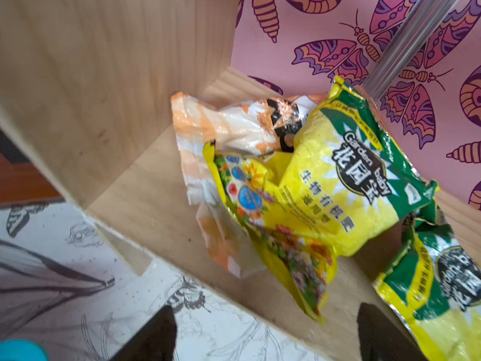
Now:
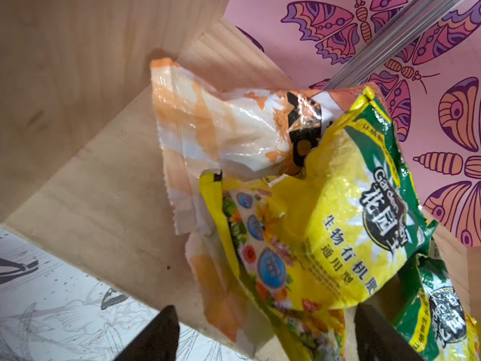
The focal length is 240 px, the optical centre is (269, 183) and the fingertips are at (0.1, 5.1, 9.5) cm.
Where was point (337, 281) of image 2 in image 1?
[314, 220]
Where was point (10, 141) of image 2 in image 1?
[88, 147]
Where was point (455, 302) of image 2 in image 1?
[466, 262]
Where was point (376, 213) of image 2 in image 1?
[348, 166]
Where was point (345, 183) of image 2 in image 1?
[316, 145]
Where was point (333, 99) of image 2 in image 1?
[310, 99]
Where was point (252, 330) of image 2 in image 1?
[242, 259]
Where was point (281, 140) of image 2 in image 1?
[267, 134]
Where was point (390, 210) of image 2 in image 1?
[363, 164]
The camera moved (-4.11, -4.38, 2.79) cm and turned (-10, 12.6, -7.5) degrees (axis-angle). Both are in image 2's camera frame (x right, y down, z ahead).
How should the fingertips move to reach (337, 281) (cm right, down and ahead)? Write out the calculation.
Same point in image 1: (314, 220)
Lens distortion: small
Without the rotation = (314, 220) rotated by (10, -12.6, 7.5) degrees = (258, 180)
Parallax in y = 180 − 281 = -101 px
Pixels from centre = 180 − 183 = -3 px
Depth = (focal length × move down − pixels from centre × move ahead) / parallax = (240 × (-4.38) − (-3) × 2.79) / (-101) = (-1051.2 − (-8.37)) / (-101) = -1042.83 / (-101) = 10.3 cm
Right of the camera ≈ 2.9 cm
Down from the camera ≈ 3.9 cm
From the fingertips = (right, down, depth) − fingertips = (2.9, 3.9, 10.3) − (0.1, 5.1, 9.5) = (2.8, -1.2, 0.8) cm
Between the fingers? maybe
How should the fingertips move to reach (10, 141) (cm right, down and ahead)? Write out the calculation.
Same point in image 1: (88, 147)
Lens distortion: small
Without the rotation = (88, 147) rotated by (10, -12.6, 7.5) degrees = (-17, 53)
Parallax in y = 53 − 141 = -88 px
Pixels from centre = 53 − 183 = -130 px
Depth = (focal length × move down − pixels from centre × move ahead) / parallax = (240 × (-4.38) − (-130) × 2.79) / (-88) = (-1051.2 − (-362.7)) / (-88) = -688.5 / (-88) = 7.8 cm
Right of the camera = (x − centre x) × depth / focal length = (10 − 269) × 7.8 / 240 = -8.4 cm
Down from the camera = (y − centre y) × depth / focal length = (141 − 183) × 7.8 / 240 = -1.4 cm
From the fingertips = (right, down, depth) − fingertips = (-8.4, -1.4, 7.8) − (0.1, 5.1, 9.5) = (-8.5, -6.5, -1.7) cm
Between the fingers? no
